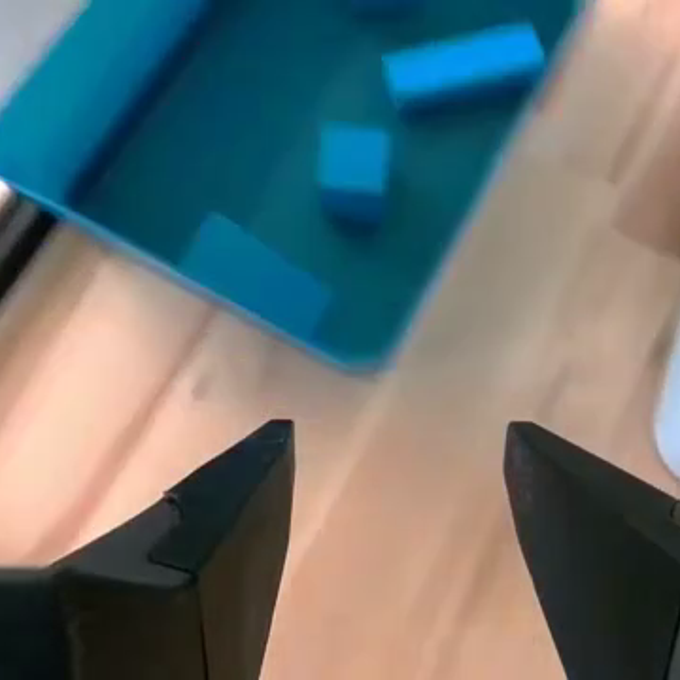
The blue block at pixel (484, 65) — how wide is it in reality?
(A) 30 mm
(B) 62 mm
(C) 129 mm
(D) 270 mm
A
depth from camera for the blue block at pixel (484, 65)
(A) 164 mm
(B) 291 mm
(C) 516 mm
B
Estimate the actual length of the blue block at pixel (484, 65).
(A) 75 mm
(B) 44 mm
A
